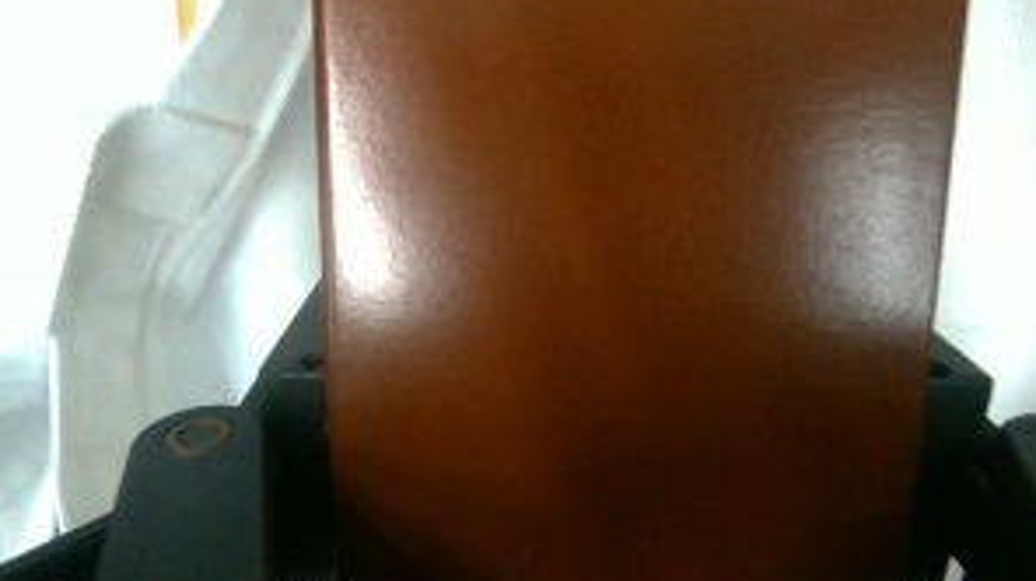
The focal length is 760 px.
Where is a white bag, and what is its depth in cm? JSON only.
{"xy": [120, 201], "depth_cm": 14.8}
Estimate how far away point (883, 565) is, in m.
0.072
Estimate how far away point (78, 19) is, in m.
0.236
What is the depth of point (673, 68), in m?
0.065
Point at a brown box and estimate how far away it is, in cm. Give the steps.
Pixel: (645, 253)
Endpoints: (327, 269), (936, 269)
Span in pixels = 936 - 327 = 609 px
True span: about 5.4 cm
Distance from the camera = focal length * true span / span in pixels = 760 * 5.4 / 609 = 6.7 cm
